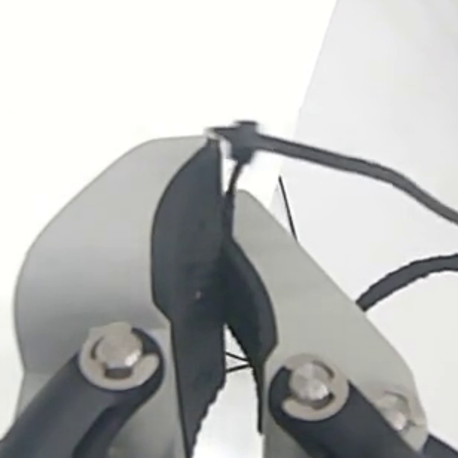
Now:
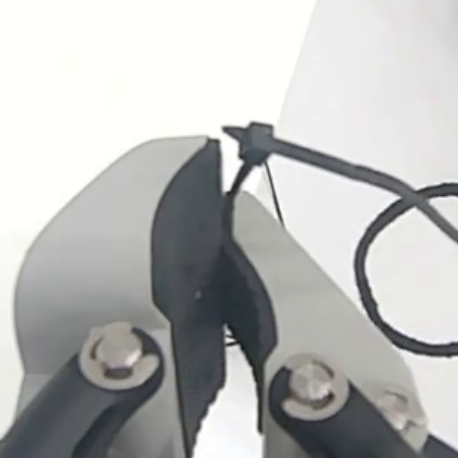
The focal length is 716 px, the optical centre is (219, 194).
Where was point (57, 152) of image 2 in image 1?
[54, 170]
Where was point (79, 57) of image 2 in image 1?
[80, 70]
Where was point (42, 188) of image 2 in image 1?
[37, 208]
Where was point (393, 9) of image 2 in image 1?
[409, 27]
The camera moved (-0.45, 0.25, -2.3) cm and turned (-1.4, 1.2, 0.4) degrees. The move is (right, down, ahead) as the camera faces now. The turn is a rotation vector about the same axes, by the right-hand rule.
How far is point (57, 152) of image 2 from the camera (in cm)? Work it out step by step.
Match in image 1: (54, 170)
Lens distortion: small
Without the rotation = (54, 170) rotated by (1.4, -1.2, -0.4) degrees = (38, 154)
Shift in x = 38 - 57 = -19 px
Pixels from centre = 38 - 219 = -181 px
Depth = (focal length * move right - pixels from centre * move ahead) / shift = (716 * (-0.45) - (-181) * (-2.3)) / (-19) = (-322.2 - 416.3) / (-19) = -738.5 / (-19) = 38.9 cm
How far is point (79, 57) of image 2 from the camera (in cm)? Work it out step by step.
Match in image 1: (80, 70)
Lens distortion: small
Without the rotation = (80, 70) rotated by (1.4, -1.2, -0.4) degrees = (63, 52)
Shift in x = 63 - 79 = -16 px
Pixels from centre = 63 - 219 = -156 px
Depth = (focal length * move right - pixels from centre * move ahead) / shift = (716 * (-0.45) - (-156) * (-2.3)) / (-16) = (-322.2 - 358.8) / (-16) = -681 / (-16) = 42.6 cm
